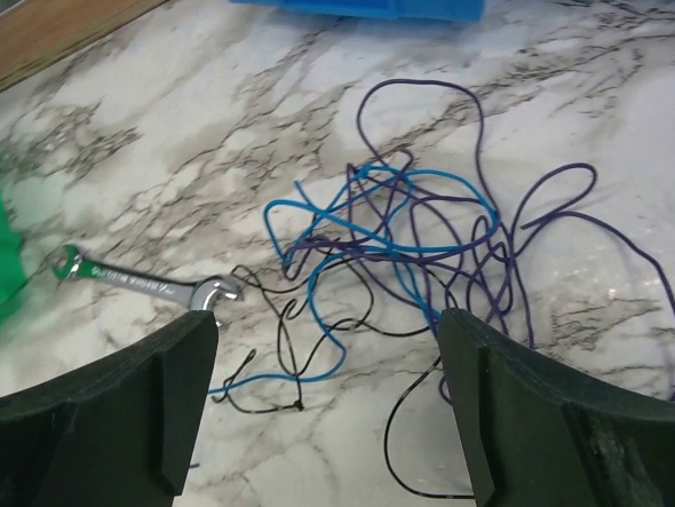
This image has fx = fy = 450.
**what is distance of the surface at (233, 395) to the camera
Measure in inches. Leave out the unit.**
9.1

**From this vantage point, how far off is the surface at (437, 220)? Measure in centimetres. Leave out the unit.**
21.4

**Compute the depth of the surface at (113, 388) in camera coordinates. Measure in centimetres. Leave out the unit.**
8.4

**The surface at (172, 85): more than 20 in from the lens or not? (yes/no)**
No

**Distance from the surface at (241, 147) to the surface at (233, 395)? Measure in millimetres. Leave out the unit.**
142

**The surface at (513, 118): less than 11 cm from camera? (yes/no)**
No

